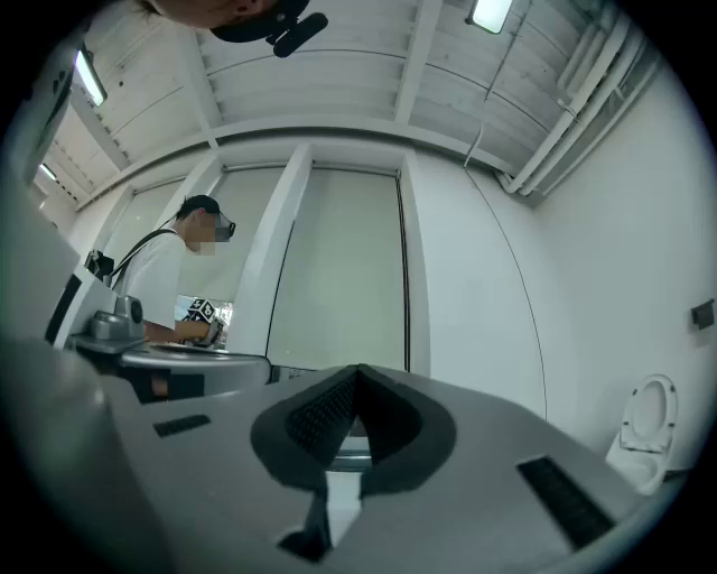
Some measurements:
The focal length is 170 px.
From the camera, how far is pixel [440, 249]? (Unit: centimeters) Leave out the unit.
80.7

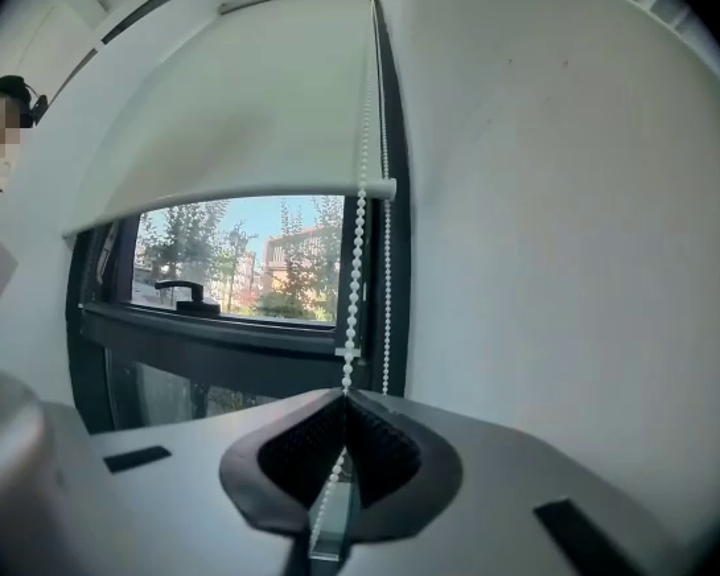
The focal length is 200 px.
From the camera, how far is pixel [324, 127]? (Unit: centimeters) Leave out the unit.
20.6

